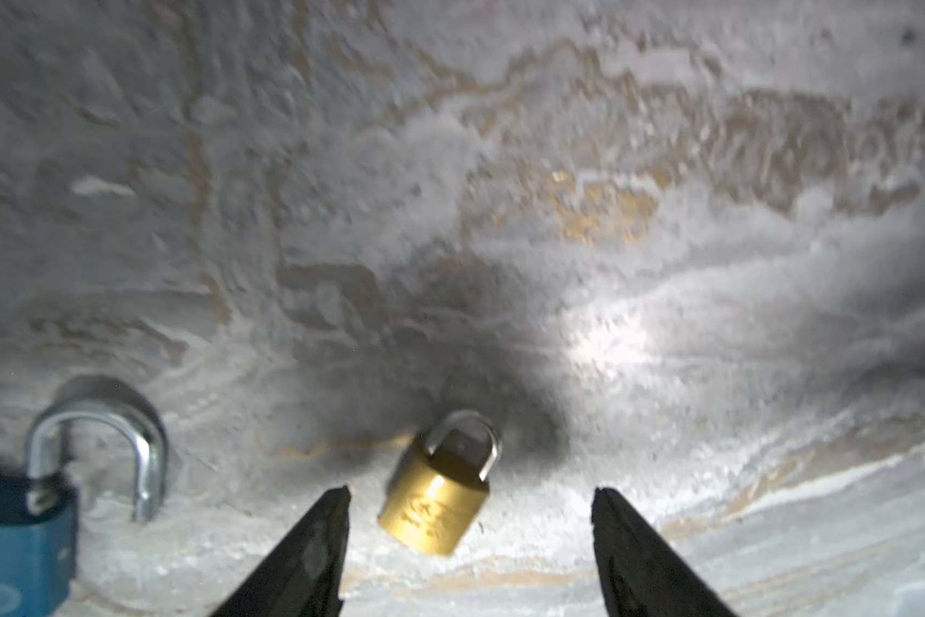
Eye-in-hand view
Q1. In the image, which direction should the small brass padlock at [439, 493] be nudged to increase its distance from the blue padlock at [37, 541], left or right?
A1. right

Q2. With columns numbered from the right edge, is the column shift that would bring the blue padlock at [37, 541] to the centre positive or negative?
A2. negative

